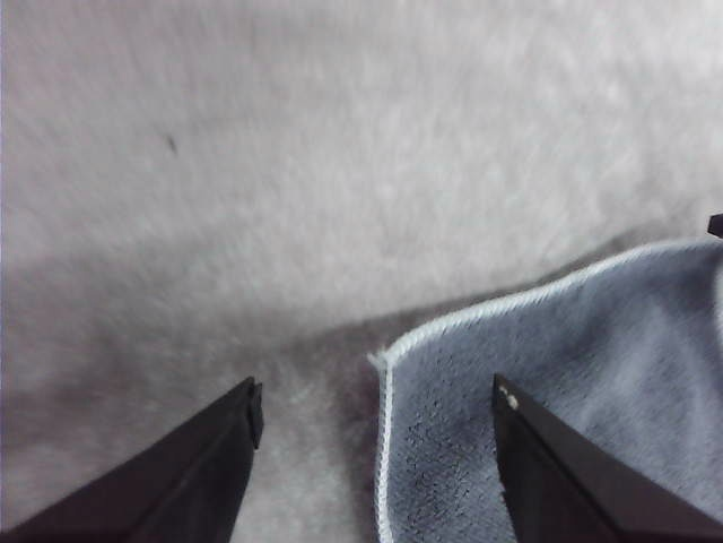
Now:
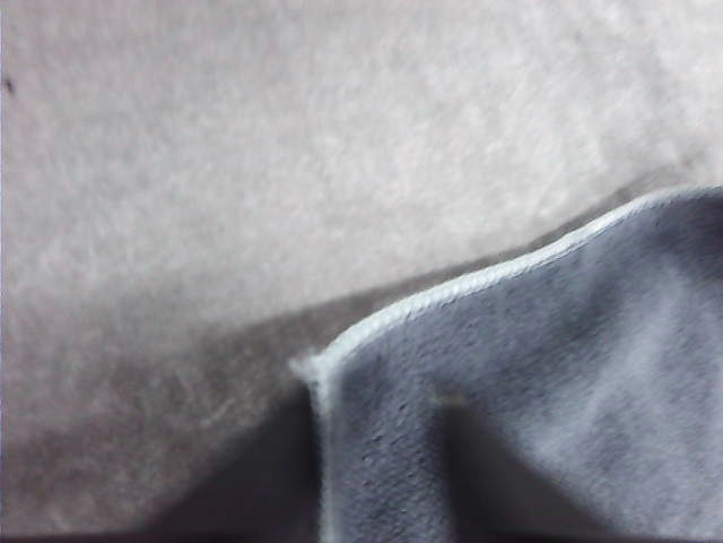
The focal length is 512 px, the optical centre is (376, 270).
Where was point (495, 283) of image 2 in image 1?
[510, 309]
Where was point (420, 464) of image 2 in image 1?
[449, 448]
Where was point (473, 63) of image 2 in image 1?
[498, 131]
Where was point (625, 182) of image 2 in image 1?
[619, 233]
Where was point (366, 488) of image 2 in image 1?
[408, 462]
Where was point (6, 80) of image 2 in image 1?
[169, 140]
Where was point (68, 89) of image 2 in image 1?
[210, 148]
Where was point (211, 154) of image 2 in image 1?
[304, 199]
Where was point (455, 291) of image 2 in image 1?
[480, 314]
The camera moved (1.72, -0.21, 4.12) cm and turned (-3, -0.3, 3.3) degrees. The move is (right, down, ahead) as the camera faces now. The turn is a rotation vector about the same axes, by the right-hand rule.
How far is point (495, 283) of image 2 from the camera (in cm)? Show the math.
In image 1: (510, 309)
Lens distortion: small
Without the rotation = (510, 309) rotated by (3, 0.3, -3.3) degrees = (514, 274)
Disparity in x = 514 − 495 = 19 px
Pixels from centre = 514 − 376 = 138 px
Depth = (focal length × move right − pixels from centre × move ahead) / disparity = (512 × 1.72 − 138 × 4.12) / 19 = (880.64 − 568.56) / 19 = 312.08 / 19 = 16.4 cm
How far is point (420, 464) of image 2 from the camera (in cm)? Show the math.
In image 1: (449, 448)
Lens distortion: small
Without the rotation = (449, 448) rotated by (3, 0.3, -3.3) degrees = (460, 414)
Disparity in y = 414 − 464 = -50 px
Pixels from centre = 414 − 270 = 144 px
Depth = (focal length × move down − pixels from centre × move ahead) / disparity = (512 × (-0.21) − 144 × 4.12) / (-50) = (-107.52 − 593.28) / (-50) = -700.8 / (-50) = 14.0 cm
